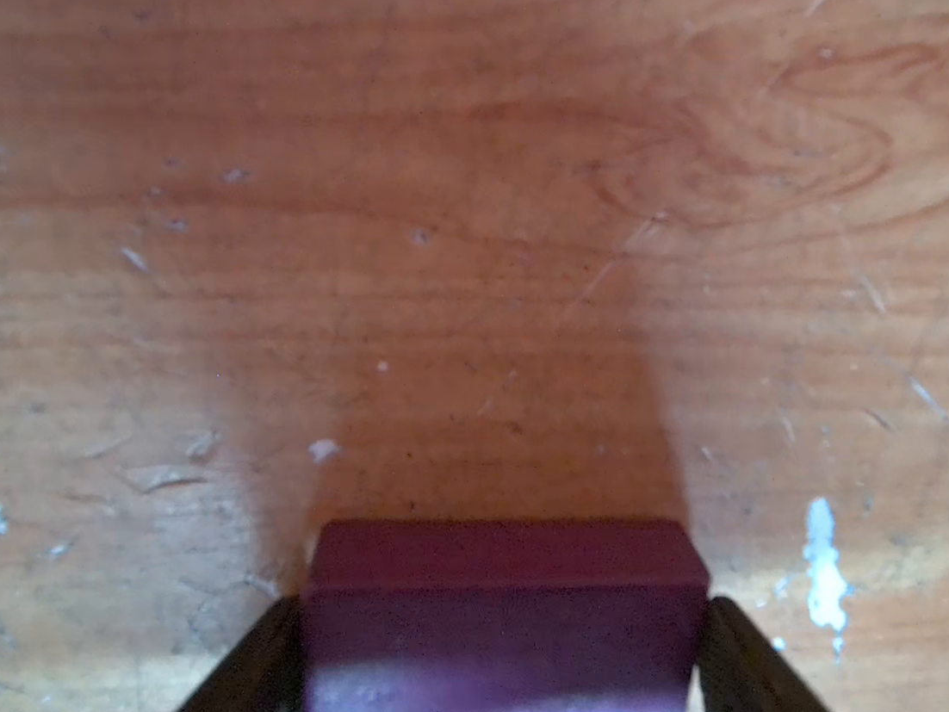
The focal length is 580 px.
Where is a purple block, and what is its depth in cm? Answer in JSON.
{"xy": [500, 628], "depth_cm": 8.3}
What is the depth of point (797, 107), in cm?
8.3
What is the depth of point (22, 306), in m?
0.079
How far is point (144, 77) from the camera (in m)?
0.073
